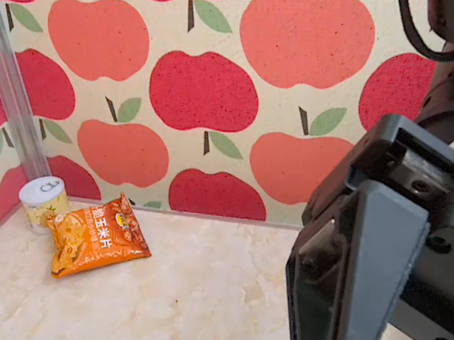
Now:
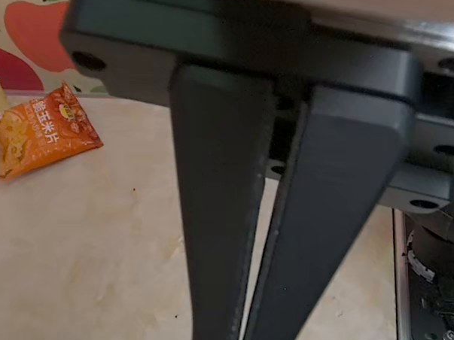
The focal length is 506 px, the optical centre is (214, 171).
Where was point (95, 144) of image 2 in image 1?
[144, 253]
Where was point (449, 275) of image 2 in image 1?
out of view
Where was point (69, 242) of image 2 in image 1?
out of view
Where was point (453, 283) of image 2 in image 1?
out of view
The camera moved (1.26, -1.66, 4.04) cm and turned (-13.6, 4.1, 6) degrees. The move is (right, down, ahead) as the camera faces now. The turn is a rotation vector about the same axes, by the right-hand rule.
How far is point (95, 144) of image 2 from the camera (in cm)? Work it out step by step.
In image 1: (144, 253)
Lens distortion: small, but non-square pixels can throw off triangulation
Depth by eye ≈ 73.8 cm
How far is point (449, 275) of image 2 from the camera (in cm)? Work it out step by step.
In image 1: out of view, so can't triangulate
Depth by eye ≈ 50.7 cm
